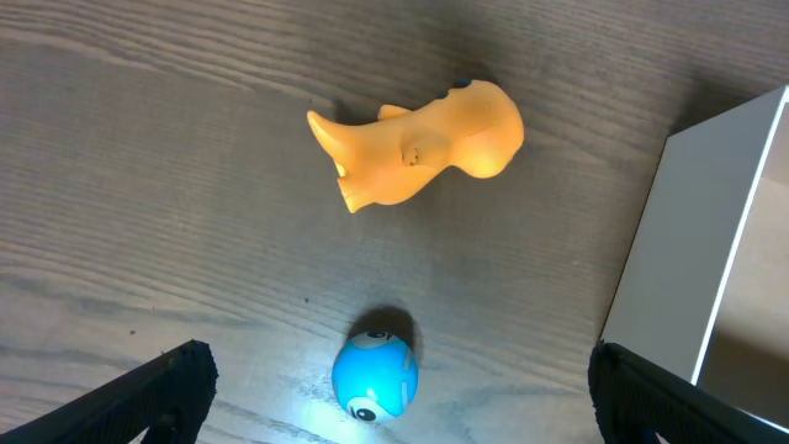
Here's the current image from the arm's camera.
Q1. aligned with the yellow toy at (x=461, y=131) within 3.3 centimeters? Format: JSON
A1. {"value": false}

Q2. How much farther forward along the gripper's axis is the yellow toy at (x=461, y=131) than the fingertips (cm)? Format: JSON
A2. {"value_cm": 19}

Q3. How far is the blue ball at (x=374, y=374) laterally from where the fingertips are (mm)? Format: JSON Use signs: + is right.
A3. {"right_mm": -14}

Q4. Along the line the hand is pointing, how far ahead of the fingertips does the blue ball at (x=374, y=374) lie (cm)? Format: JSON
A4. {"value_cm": 11}

